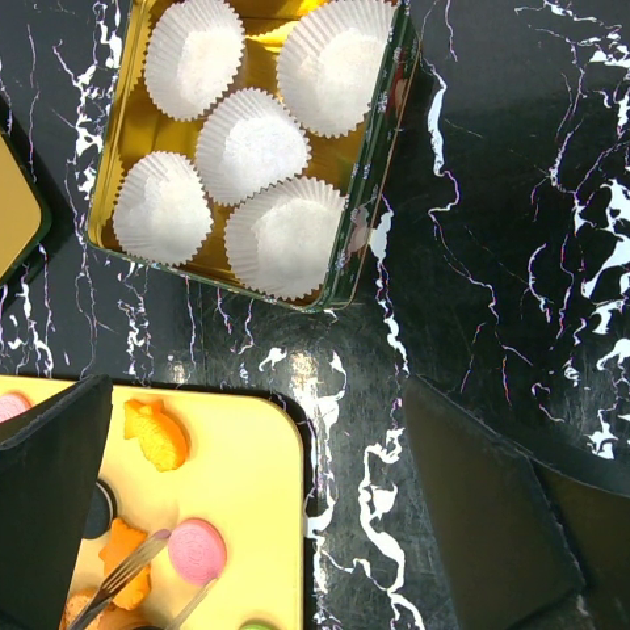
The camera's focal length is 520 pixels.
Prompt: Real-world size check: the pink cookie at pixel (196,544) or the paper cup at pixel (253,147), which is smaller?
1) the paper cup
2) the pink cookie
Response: 2)

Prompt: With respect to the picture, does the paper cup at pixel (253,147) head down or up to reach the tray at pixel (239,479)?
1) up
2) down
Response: 2)

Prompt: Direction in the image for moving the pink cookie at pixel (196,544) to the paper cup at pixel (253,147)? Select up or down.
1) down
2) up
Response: 2)

